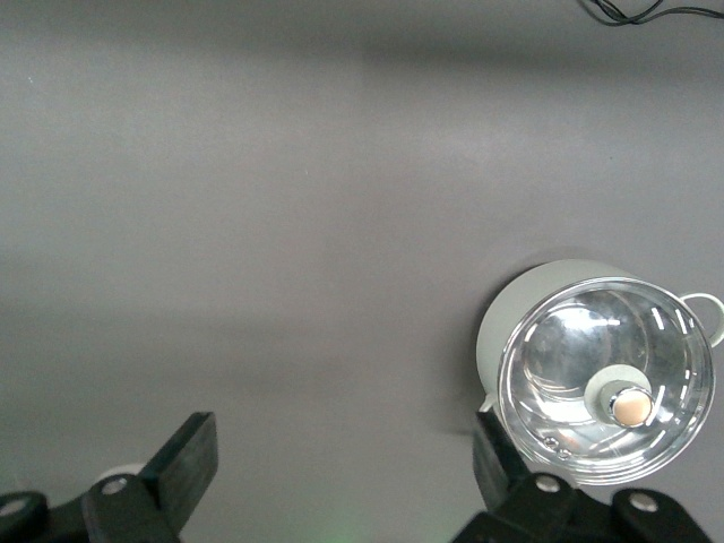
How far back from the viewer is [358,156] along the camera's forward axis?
58.4cm

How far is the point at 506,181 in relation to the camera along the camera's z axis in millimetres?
582

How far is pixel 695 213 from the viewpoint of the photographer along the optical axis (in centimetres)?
57.8

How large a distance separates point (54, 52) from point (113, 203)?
0.679 ft

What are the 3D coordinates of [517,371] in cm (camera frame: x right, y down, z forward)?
(19.8, 12.8, 56.7)

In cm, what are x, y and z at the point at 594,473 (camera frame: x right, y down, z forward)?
(26.2, 22.9, 49.6)

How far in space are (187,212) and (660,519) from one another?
0.615 metres

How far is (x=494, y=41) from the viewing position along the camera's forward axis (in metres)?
0.555

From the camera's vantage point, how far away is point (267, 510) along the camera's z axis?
0.676 metres

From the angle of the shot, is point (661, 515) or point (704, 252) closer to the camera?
point (661, 515)

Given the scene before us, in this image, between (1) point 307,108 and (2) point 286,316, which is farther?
(2) point 286,316

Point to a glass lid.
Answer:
(606,390)

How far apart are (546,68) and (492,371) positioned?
1.280 feet

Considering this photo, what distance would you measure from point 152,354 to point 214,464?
21.63 inches

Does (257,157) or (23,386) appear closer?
(257,157)

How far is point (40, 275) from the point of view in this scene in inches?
24.69

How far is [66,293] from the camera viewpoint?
0.630m

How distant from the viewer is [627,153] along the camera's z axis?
1.868 feet
